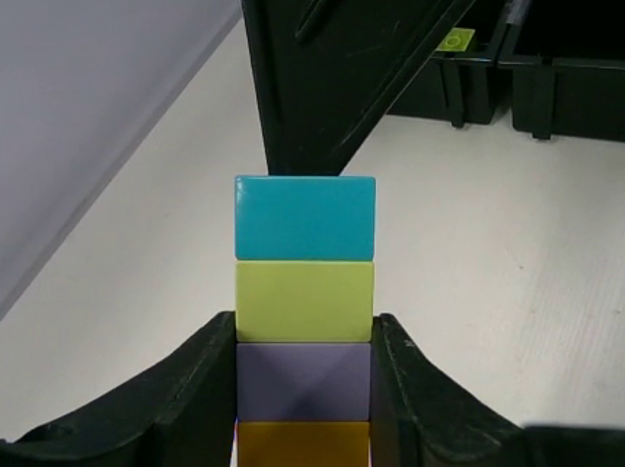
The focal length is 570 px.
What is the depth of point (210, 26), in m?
0.678
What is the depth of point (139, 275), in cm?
50.1
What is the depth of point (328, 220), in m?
0.125
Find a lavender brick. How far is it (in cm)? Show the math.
Location: (286, 381)
Opposite edges: (303, 344), (303, 419)
Size in pixels = 419 − 344 = 75 px
True size ≈ 1.7 cm
Distance = focal length × true size ÷ size in pixels = 570 × 1.7 ÷ 75 = 12.9 cm
